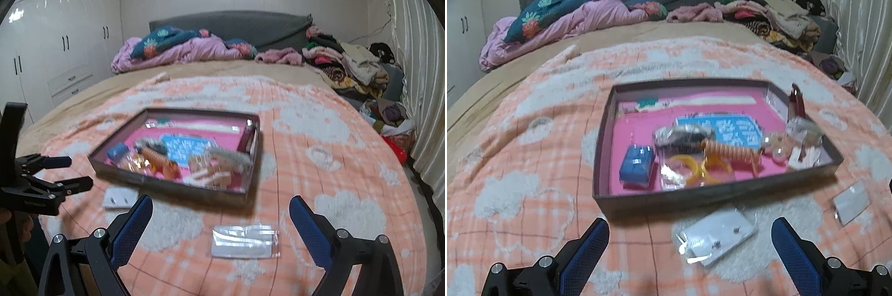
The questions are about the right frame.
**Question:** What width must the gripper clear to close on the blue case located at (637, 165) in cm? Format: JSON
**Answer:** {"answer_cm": 3.2}

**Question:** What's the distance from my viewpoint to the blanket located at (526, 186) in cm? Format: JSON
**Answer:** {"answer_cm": 19.7}

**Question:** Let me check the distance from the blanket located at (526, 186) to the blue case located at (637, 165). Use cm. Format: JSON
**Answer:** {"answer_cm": 16.2}

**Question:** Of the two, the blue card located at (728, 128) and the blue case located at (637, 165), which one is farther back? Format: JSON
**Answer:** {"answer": "blue card"}

